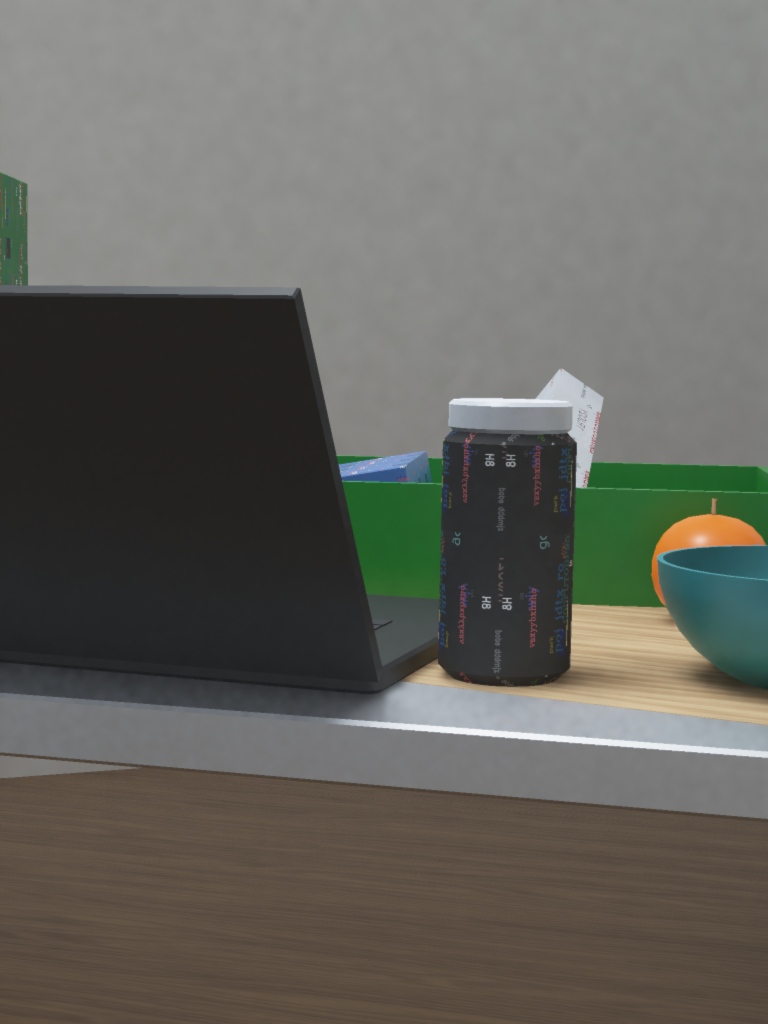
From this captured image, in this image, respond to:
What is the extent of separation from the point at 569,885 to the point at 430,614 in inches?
92.06

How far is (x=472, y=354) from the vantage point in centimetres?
418.9

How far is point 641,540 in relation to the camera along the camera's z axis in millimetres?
1070

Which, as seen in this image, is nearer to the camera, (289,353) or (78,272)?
(289,353)

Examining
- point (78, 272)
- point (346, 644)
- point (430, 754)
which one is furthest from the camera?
point (78, 272)

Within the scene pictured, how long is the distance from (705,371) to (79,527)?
149.96 inches

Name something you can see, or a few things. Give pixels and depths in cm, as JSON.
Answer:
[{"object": "laptop", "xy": [183, 495], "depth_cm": 74.2}]

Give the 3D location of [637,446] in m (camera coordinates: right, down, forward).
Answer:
(0.661, -0.171, 4.382)

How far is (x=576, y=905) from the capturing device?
10.043 ft

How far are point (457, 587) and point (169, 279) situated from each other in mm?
3183

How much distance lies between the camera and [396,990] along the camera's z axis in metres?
2.641

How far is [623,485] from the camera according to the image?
1.319 m

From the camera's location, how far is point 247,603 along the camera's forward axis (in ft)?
2.540

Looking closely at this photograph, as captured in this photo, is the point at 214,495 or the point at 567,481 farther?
the point at 567,481

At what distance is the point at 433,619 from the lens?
93.4cm

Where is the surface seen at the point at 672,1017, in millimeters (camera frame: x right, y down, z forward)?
(439, 769, 2554)

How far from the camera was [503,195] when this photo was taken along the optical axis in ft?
13.704

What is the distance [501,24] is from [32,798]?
2160mm
